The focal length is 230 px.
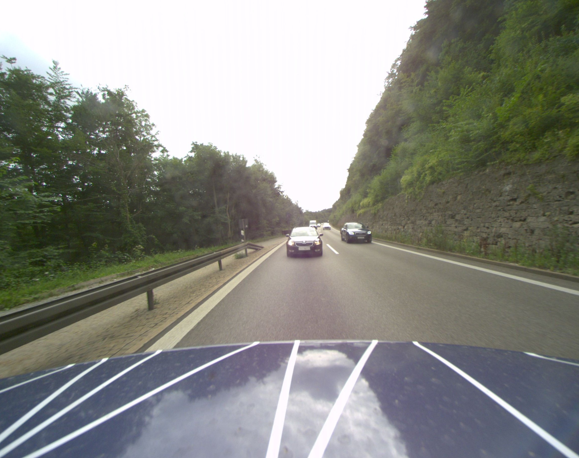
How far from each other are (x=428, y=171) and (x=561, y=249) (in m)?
9.99

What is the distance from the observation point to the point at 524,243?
7.25 m

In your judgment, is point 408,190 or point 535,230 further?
point 408,190

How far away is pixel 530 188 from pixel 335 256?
7.68m

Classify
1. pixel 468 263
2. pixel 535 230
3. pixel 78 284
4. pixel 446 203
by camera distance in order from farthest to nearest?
pixel 446 203 → pixel 78 284 → pixel 468 263 → pixel 535 230

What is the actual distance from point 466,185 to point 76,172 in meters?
26.8

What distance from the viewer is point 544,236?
22.6ft

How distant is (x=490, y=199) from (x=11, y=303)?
17.2 meters

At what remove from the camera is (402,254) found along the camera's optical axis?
11209 mm

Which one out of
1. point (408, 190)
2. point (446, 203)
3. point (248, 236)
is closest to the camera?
point (446, 203)

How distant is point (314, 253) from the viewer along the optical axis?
1316 cm

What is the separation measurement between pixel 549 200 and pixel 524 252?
178cm

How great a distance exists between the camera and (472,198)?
1027 cm

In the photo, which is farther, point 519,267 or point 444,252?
point 444,252

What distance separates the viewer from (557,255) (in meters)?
6.15

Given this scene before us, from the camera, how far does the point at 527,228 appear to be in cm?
744

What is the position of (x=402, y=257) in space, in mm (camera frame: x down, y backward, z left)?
(1311, -10433, -5203)

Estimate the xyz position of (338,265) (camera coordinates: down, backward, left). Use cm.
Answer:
(144, -906, -194)

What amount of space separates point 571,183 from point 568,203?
1.92 feet

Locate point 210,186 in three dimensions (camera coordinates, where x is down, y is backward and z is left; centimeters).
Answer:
(-496, -2696, 917)

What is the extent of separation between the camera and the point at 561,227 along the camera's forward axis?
6437 mm

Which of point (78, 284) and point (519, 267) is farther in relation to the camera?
point (78, 284)

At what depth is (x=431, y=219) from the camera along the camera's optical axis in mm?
13420
